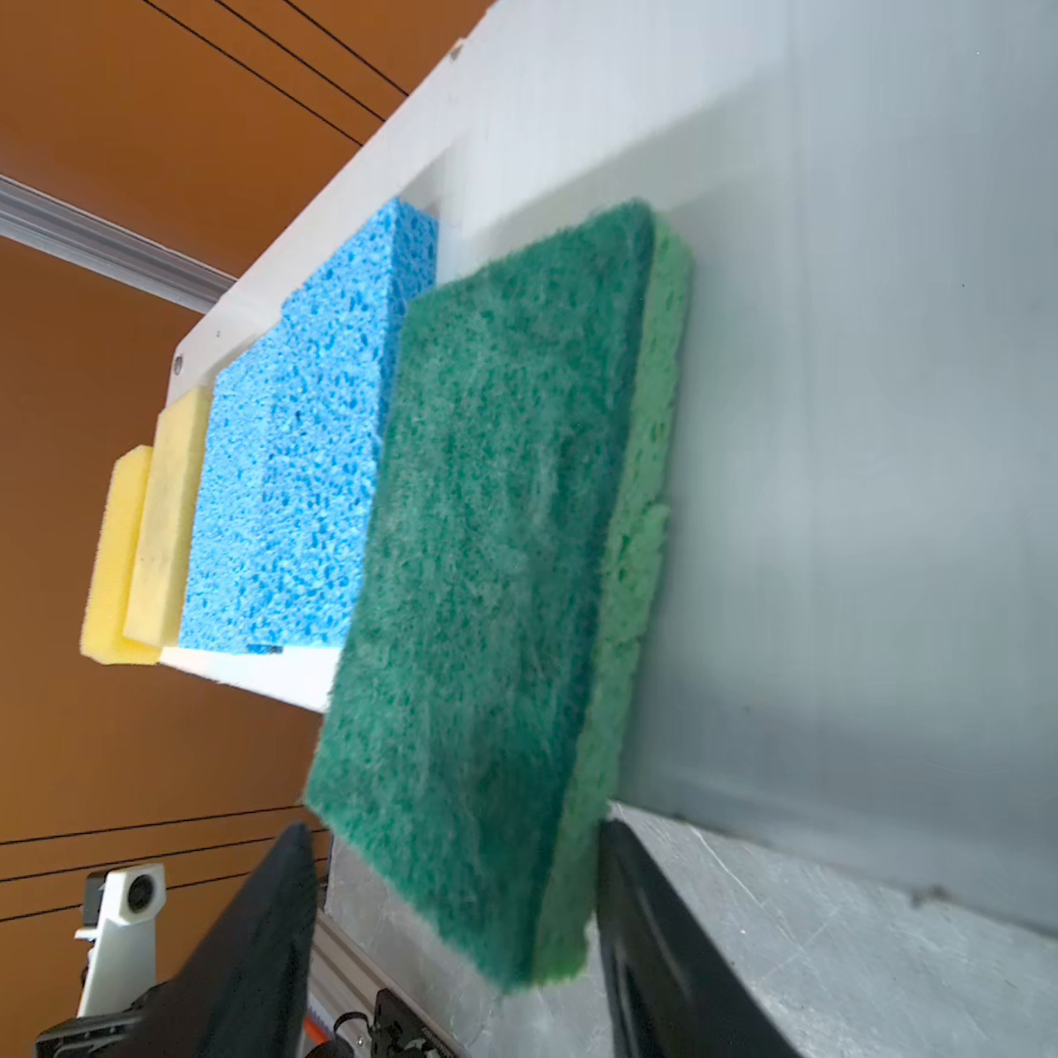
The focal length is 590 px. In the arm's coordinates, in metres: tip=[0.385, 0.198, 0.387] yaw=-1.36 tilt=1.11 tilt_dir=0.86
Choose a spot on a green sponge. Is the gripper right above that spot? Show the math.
Green sponge: pixel (497, 567)
Spot straight below the gripper: (454, 850)
Error right in the picture ≈ 0.006 m
Error up in the picture ≈ 0.044 m
Picture right, in the arm's axes = (cos(yaw), sin(yaw)) = (cos(-1.36), sin(-1.36)) = (0.209, -0.978)
Picture up, in the arm's axes = (-sin(yaw), cos(yaw)) = (0.978, 0.209)
Move = error right × picture right + error up × picture up = 0.006 × (0.209, -0.978) + 0.044 × (0.978, 0.209) = (0.044, 0.003) m
Target = tip + move = (0.385, 0.198) + (0.044, 0.003) = (0.429, 0.201) m
Length of the move = √(0.044² + 0.003²) = 0.044 m
Lined up (within 0.02 m)? 0.044 ≥ 0.02, so no
